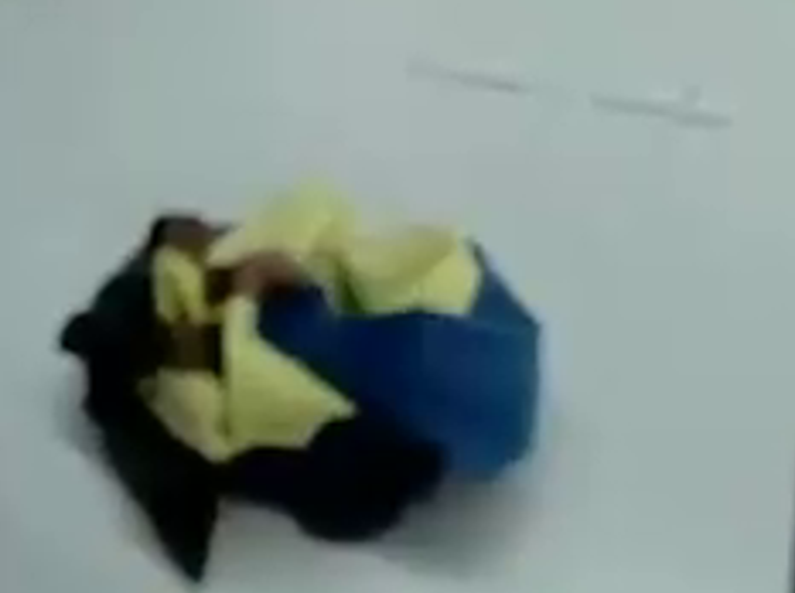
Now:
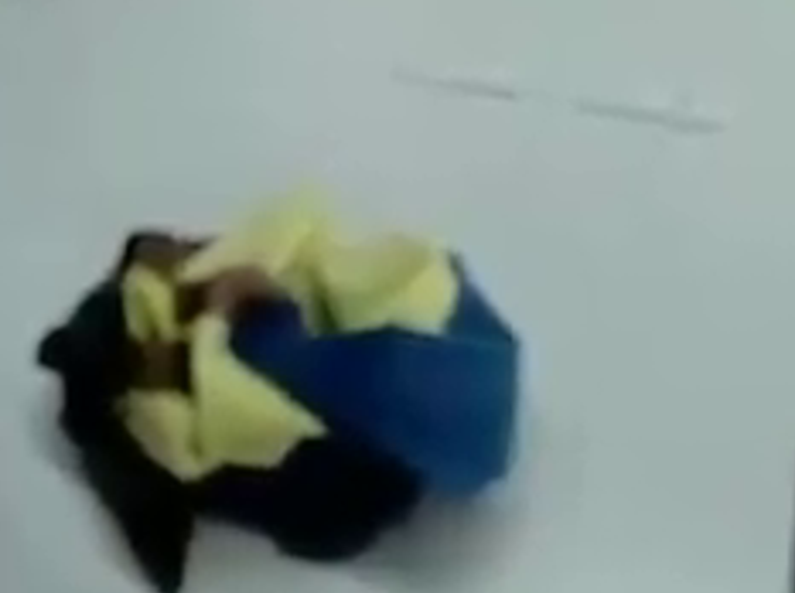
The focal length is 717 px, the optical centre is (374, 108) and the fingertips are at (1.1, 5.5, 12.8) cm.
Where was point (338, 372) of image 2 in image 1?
[366, 353]
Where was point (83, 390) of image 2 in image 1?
[107, 373]
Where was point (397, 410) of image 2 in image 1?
[423, 390]
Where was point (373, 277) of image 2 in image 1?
[397, 263]
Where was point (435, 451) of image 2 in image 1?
[458, 430]
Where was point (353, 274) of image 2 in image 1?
[376, 260]
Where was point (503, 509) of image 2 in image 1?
[522, 491]
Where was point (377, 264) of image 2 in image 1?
[399, 250]
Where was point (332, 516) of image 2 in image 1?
[357, 496]
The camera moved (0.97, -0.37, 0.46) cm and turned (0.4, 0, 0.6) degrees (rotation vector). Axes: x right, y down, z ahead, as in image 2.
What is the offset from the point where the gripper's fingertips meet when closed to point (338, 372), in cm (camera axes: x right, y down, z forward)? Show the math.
Same point in image 1: (366, 353)
Lens distortion: small
Corrected for the turn = (366, 353) rotated by (-0.4, 0, -0.6) degrees = (369, 359)
Disparity in x = 369 - 338 = 31 px
Pixels from centre = 369 - 374 = -5 px
Depth = (focal length * move right - pixels from centre * move ahead) / disparity = (717 * 0.97 - (-5) * 0.46) / 31 = (695.49 - (-2.3)) / 31 = 697.79 / 31 = 22.5 cm
Right of the camera: about -1.2 cm
Down from the camera: about 8.7 cm
Offset = (right, down, depth) - fingertips = (-1.2, 8.7, 22.5) - (1.1, 5.5, 12.8) = (-2.3, 3.2, 9.7) cm
Would the fingertips close on that exact spot? no
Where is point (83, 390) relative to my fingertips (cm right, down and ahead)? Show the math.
Same point in image 1: (107, 373)
Lens distortion: too large to triangulate
Estimated depth: about 26.5 cm
Right of the camera: about -12.1 cm
Down from the camera: about 11.7 cm
Offset = (right, down, depth) - fingertips = (-12.1, 11.7, 26.5) - (1.1, 5.5, 12.8) = (-13.2, 6.2, 13.7) cm
Would the fingertips close on that exact spot? no
